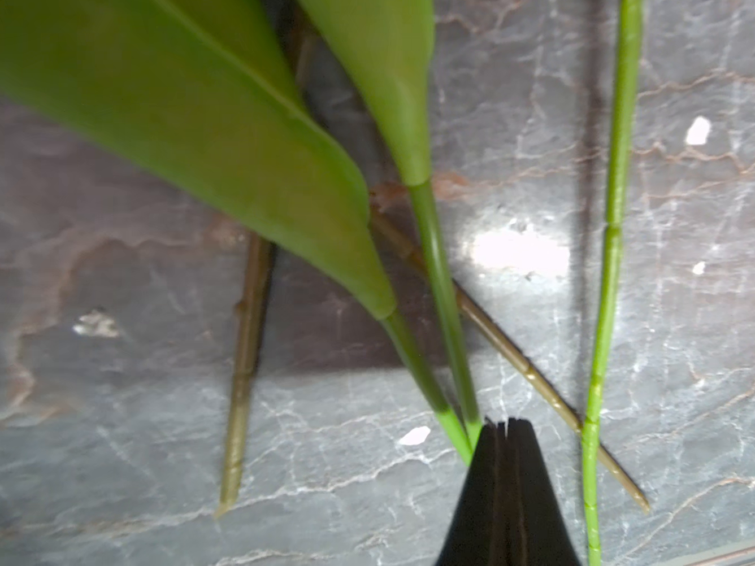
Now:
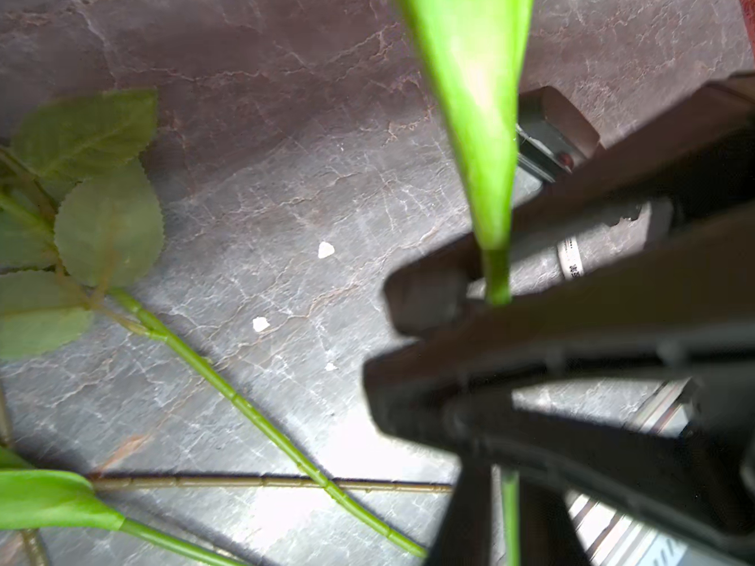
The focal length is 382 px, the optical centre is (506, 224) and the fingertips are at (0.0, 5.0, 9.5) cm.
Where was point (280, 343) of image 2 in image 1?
[690, 185]
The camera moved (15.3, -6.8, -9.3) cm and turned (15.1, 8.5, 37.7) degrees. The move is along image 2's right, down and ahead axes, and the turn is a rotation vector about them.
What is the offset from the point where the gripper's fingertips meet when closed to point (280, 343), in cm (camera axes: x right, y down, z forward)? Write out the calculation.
Match in image 1: (690, 185)
Lens distortion: small
Without the rotation = (690, 185) rotated by (-15.1, -8.5, -37.7) degrees = (598, 199)
Shift in x = 598 − 280 = 318 px
Pixels from centre = 598 − 506 = 92 px
Depth = (focal length × move right − pixels from centre × move ahead) ÷ shift = (382 × 15.3 − 92 × (-9.3)) ÷ 318 = (5844.6 − (-855.6)) ÷ 318 = 6700.2 ÷ 318 = 21.1 cm
Right of the camera ≈ -12.5 cm
Down from the camera ≈ 6.2 cm
Offset = (right, down, depth) − fingertips = (-12.5, 6.2, 21.1) − (0.0, 5.0, 9.5) = (-12.5, 1.2, 11.6) cm
Between the fingers? no
